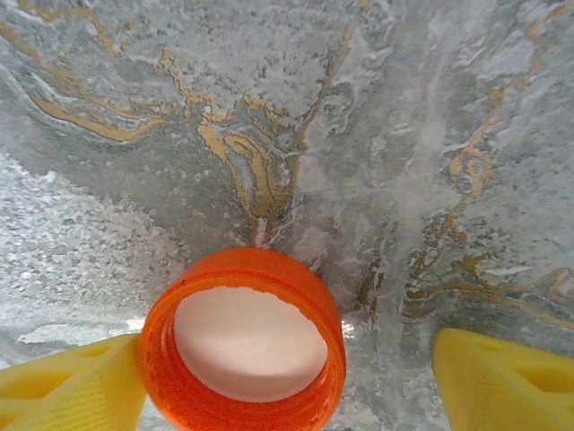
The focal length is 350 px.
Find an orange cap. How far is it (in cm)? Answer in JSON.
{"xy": [194, 408], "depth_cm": 9.5}
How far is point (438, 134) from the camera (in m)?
0.081
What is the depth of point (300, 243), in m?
0.092
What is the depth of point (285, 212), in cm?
9.0
